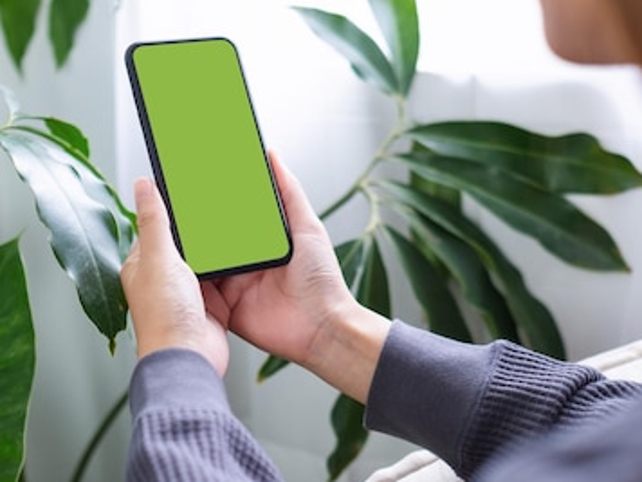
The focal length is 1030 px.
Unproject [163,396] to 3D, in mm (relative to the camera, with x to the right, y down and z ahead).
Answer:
(-86, 84, 561)

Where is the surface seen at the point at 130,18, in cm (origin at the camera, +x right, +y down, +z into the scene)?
(-23, -27, 126)

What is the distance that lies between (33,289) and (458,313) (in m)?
0.63

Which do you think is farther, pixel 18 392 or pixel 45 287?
pixel 45 287

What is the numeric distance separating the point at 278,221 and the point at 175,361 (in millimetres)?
223

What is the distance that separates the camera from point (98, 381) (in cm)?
144

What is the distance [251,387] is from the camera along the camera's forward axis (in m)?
1.36

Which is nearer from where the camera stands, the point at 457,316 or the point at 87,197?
the point at 87,197

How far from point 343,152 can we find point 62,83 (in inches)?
15.3

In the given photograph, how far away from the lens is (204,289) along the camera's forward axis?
0.79 metres

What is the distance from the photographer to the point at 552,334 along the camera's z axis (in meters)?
1.08

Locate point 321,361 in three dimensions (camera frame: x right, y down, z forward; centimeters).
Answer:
(0, 9, 78)

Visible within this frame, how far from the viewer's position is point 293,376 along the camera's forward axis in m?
1.33

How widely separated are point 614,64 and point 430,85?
2.54 ft

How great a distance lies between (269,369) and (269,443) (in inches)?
11.5

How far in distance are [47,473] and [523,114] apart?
840 millimetres

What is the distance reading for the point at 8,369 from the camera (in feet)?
2.36

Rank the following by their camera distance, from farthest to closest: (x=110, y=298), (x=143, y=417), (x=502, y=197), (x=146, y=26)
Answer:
(x=146, y=26) → (x=502, y=197) → (x=110, y=298) → (x=143, y=417)

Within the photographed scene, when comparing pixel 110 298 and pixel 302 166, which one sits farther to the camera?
pixel 302 166

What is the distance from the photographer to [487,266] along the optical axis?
112cm

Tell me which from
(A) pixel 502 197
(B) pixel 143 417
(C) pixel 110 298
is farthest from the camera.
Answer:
(A) pixel 502 197

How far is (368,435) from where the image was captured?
1.23m

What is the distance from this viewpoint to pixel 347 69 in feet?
4.10
